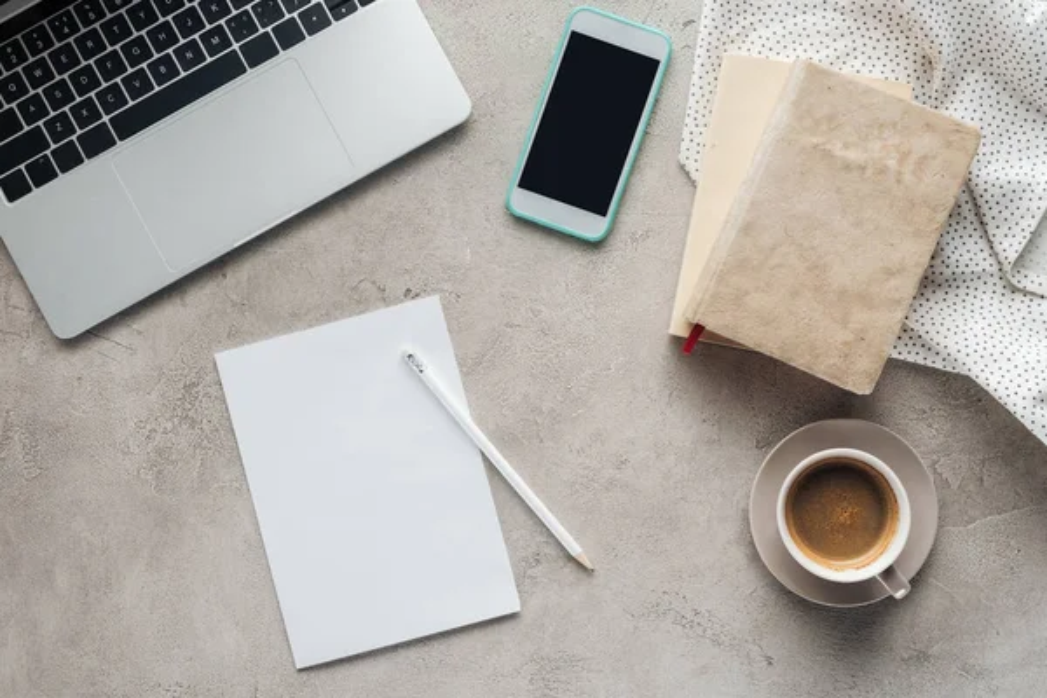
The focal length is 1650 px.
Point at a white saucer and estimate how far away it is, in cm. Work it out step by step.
Pixel: (840, 440)
Opposite edges: (761, 559), (918, 456)
Apparent size = √((918 - 761)² + (559 - 456)²) = 188 px
Physical size ≈ 12.1 cm
Distance from the camera = focal length × physical size / apparent size = 1650 × 12.1 / 188 = 106.2 cm
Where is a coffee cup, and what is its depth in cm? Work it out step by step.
Pixel: (847, 519)
Opposite edges: (801, 461), (904, 595)
Apparent size = √((904 - 801)² + (595 - 461)²) = 169 px
Physical size ≈ 10.8 cm
Distance from the camera = focal length × physical size / apparent size = 1650 × 10.8 / 169 = 105.4 cm
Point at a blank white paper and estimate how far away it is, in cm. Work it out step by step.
Pixel: (367, 485)
Opposite edges: (318, 328), (412, 636)
Apparent size = √((412 - 318)² + (636 - 328)²) = 322 px
Physical size ≈ 20.8 cm
Distance from the camera = focal length × physical size / apparent size = 1650 × 20.8 / 322 = 106.6 cm
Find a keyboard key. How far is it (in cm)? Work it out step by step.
Pixel: (178, 95)
Opposite edges: (114, 130), (241, 60)
Apparent size = √((241 - 114)² + (130 - 60)²) = 145 px
Physical size ≈ 9.1 cm
Distance from the camera = focal length × physical size / apparent size = 1650 × 9.1 / 145 = 103.6 cm
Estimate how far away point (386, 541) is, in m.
1.069
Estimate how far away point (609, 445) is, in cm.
107.4
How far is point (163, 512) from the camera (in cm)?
107.8
